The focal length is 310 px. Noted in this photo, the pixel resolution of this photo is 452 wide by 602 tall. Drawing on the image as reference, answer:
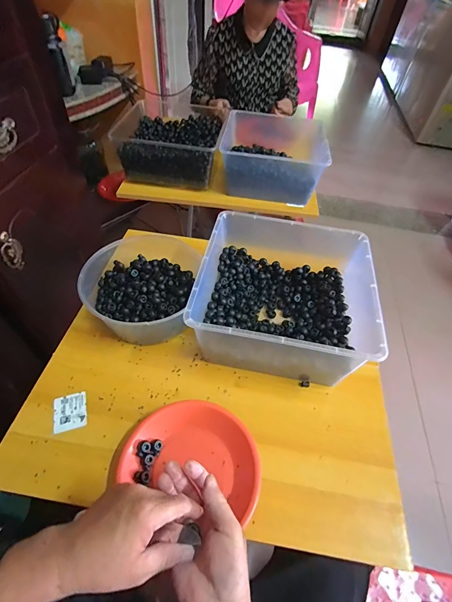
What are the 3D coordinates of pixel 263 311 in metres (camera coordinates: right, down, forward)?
(0.077, 0.021, 0.654)

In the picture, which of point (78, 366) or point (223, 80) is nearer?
point (78, 366)

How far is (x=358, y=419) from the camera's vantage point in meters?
0.53

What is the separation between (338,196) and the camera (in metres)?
1.80

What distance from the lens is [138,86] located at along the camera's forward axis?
1.34 meters

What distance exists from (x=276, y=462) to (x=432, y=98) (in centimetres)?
250.0

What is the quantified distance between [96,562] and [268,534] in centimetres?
23.3

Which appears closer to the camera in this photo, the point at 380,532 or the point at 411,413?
the point at 380,532

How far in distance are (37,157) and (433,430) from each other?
1309 millimetres

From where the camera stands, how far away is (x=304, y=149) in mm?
1047

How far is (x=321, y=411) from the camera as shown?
20.91 inches

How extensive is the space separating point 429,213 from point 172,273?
1.66 m

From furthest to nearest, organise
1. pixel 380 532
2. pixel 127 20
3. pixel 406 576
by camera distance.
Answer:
pixel 127 20 → pixel 406 576 → pixel 380 532

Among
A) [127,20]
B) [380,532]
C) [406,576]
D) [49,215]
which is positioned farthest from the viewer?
[127,20]

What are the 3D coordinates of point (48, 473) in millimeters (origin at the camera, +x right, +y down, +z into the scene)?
(-255, 249, 453)

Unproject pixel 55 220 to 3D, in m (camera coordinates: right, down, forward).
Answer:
(-0.426, -0.201, 0.784)

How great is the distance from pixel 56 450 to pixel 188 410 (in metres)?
0.20

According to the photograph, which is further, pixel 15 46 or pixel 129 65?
pixel 129 65

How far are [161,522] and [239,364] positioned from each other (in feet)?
0.97

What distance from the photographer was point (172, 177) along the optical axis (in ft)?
3.00

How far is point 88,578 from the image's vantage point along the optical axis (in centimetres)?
28.3

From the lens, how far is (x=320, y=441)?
50.5 centimetres

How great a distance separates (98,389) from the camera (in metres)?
0.54
